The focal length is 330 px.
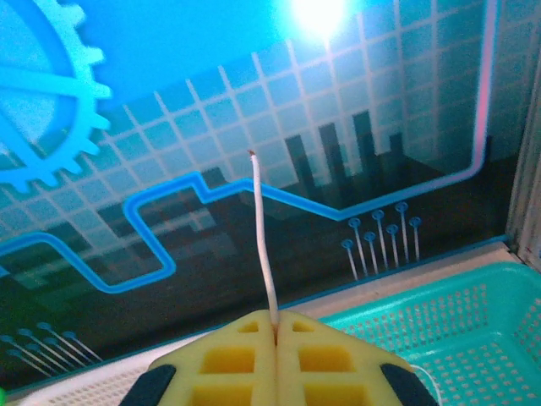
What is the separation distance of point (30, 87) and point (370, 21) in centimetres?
35.3

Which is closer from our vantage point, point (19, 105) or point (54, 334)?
point (19, 105)

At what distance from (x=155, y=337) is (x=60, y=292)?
0.18m

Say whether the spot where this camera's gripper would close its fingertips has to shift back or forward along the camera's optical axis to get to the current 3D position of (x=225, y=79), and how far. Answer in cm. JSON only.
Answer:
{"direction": "forward", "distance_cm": 25.9}

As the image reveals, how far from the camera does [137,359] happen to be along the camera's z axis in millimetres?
461

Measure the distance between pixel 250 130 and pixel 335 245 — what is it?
0.782ft

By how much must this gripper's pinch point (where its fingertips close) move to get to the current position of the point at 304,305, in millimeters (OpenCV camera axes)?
(56, 139, 485)

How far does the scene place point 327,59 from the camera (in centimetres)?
35.2

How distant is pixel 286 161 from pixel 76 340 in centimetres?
49.4

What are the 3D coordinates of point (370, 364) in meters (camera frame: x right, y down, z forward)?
(0.019, 0.031, 0.064)

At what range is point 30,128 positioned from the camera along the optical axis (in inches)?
14.05

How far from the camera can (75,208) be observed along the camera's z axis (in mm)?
423

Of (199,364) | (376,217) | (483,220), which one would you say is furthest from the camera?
(483,220)

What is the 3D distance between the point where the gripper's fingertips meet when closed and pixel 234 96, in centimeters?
31.6

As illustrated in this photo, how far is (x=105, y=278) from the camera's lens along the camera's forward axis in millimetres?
502

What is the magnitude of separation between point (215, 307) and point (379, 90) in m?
0.43

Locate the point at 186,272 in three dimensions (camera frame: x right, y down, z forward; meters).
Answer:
(-0.133, 0.104, 0.517)

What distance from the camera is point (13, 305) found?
0.51m

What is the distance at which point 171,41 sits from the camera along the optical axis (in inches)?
12.75

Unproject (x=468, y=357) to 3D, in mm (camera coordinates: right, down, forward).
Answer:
(256, 196, 425)

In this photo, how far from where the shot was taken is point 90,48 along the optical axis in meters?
0.32

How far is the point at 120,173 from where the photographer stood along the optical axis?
403 mm

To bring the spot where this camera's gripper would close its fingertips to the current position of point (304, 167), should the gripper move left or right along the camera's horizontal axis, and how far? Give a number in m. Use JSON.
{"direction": "right", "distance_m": 0.041}

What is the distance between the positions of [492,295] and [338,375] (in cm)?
44.3

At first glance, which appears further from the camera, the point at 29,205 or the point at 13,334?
the point at 13,334

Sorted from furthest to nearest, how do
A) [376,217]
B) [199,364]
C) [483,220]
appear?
[483,220] → [376,217] → [199,364]

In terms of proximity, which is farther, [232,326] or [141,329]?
[141,329]
